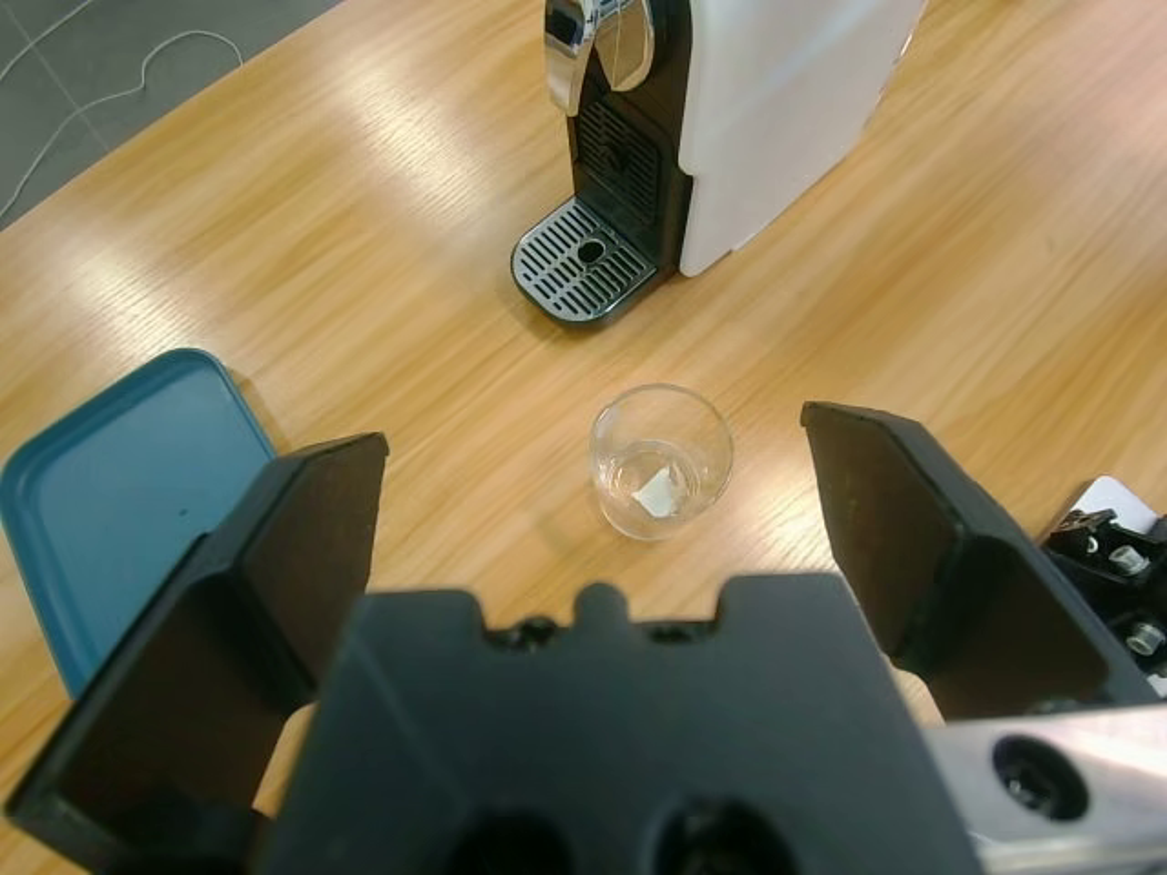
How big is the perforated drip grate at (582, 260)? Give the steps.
Physical span ≈ 7.3 cm
Edges: (540, 304), (613, 230)
Span in pixels = √((613 − 540)² + (304 − 230)²) = 104 px
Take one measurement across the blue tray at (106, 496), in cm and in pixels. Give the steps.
Physical span ≈ 18.5 cm
Edges: (29, 594), (220, 363)
Span in pixels = √((220 − 29)² + (594 − 363)²) = 300 px
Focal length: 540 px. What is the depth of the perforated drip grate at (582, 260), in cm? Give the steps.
Depth = focal length × physical span / span in pixels = 540 × 7.3 / 104 = 37.9 cm
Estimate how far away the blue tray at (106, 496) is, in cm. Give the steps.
Depth = focal length × physical span / span in pixels = 540 × 18.5 / 300 = 33.3 cm
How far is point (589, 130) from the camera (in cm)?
30.8
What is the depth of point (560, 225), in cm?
36.9
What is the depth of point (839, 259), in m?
0.386
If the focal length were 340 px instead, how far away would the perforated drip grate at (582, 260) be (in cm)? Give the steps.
Depth = focal length × physical span / span in pixels = 340 × 7.3 / 104 = 23.9 cm
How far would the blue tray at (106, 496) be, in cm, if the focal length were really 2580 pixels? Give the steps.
Depth = focal length × physical span / span in pixels = 2580 × 18.5 / 300 = 159.1 cm
